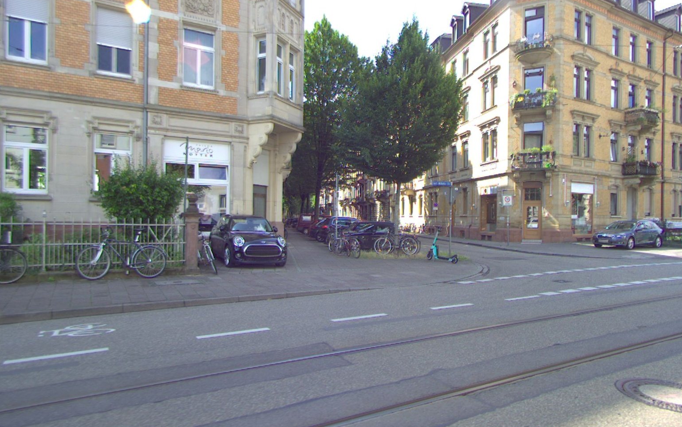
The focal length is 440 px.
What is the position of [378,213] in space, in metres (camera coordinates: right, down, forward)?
(5.34, -0.07, 63.21)

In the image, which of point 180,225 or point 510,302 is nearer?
point 510,302

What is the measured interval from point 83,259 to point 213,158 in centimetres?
798

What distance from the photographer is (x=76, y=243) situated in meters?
9.54

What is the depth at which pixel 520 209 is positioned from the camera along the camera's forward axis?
28573 mm

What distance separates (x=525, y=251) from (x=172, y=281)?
52.7 ft

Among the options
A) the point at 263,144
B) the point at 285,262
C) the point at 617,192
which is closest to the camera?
the point at 285,262

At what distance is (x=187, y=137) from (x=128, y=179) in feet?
15.8

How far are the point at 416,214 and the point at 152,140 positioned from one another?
34.2 metres

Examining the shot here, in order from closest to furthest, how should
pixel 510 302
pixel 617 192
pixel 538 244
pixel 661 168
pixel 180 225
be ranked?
pixel 510 302, pixel 180 225, pixel 538 244, pixel 617 192, pixel 661 168

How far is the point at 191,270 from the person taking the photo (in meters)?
10.3

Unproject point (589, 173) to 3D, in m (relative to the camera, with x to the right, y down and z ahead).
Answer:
(16.60, -2.54, 29.43)

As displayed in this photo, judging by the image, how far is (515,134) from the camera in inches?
1120

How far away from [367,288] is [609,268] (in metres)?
8.31

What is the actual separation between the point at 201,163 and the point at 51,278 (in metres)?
8.62

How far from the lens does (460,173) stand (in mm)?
35720

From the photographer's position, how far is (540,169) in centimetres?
2783

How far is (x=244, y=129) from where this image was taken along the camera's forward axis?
17.2 m

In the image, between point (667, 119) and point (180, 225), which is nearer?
point (180, 225)

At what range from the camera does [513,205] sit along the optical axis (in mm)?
28495

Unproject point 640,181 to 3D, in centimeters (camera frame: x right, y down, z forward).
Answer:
(2248, -226, 3299)

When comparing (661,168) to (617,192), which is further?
(661,168)

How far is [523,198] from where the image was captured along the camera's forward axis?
28.5 m
